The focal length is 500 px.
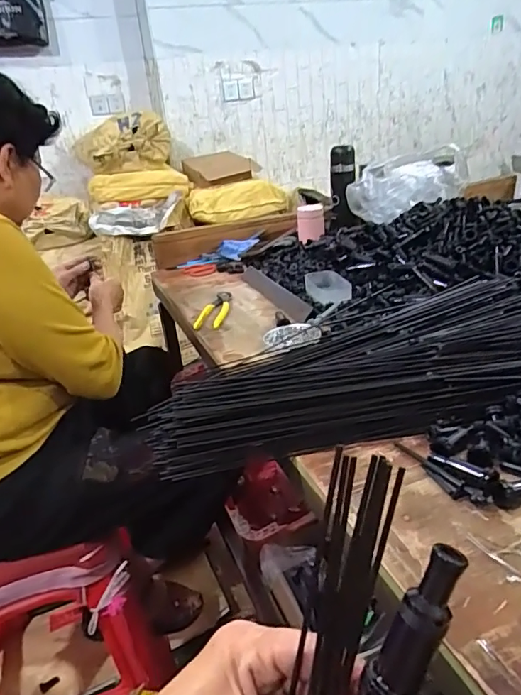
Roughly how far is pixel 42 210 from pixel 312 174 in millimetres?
1348

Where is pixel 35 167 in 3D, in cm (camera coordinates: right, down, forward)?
(-36.4, -29.2, 81.2)

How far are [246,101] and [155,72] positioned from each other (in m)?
0.45

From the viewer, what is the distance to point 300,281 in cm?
99.3

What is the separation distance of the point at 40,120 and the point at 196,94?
1723 millimetres

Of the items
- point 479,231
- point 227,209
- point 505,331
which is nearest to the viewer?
point 505,331

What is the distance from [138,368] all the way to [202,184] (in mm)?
1292

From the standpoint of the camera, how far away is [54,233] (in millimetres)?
2147

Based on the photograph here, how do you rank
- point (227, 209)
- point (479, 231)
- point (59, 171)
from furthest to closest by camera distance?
point (59, 171) > point (227, 209) > point (479, 231)

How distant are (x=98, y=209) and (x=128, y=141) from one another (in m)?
0.31

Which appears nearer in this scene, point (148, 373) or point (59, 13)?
point (148, 373)

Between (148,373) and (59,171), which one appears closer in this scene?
(148,373)

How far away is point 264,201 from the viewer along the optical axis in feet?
7.07

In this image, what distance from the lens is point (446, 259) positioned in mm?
886

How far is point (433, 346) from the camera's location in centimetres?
61.0

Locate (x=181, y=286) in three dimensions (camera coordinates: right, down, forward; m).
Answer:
(-0.172, -0.133, 1.092)

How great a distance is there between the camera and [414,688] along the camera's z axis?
19.3 centimetres

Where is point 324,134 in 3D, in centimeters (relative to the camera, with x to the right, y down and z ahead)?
(33.6, -112.5, 266.1)

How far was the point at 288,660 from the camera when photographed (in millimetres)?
233

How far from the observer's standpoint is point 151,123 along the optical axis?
2.08 m

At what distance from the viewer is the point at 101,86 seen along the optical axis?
2.42 meters

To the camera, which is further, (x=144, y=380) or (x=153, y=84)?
(x=153, y=84)

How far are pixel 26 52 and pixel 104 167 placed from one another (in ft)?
2.24
